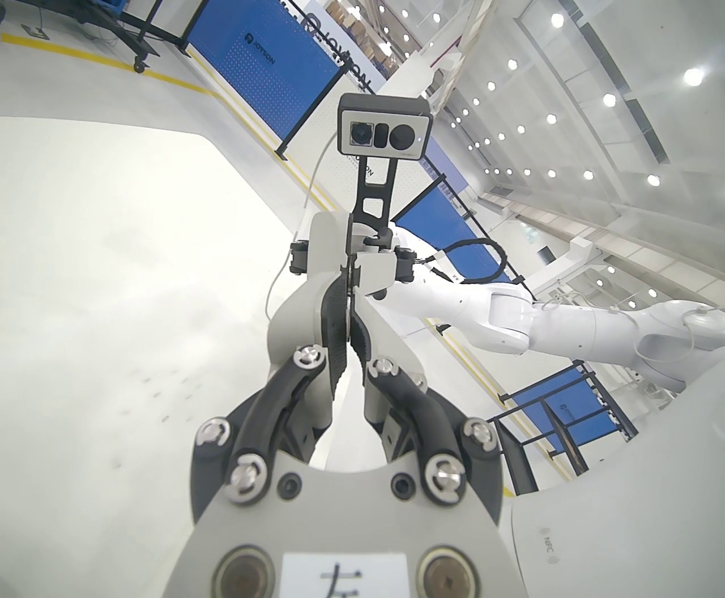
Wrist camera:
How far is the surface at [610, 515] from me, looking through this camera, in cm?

About 27.6 cm.

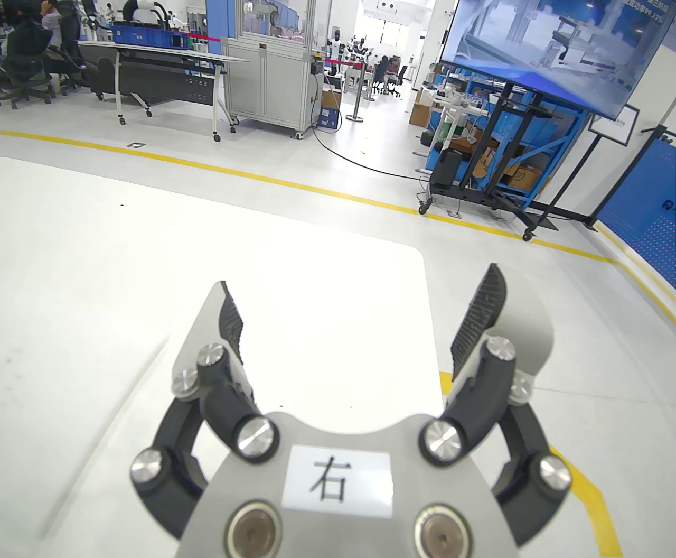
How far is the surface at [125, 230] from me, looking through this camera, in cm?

About 39.5 cm.

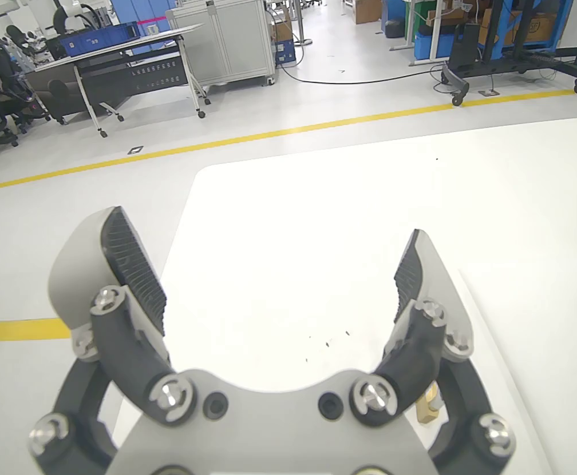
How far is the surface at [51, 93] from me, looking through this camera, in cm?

About 262.0 cm.

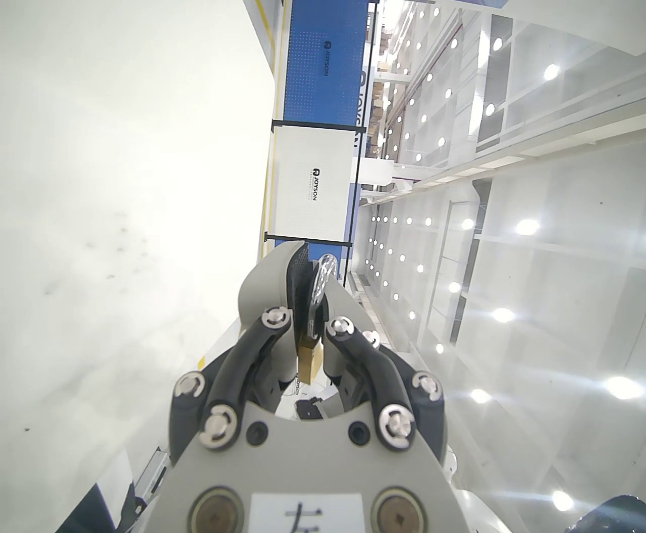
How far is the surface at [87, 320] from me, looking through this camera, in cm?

About 18.6 cm.

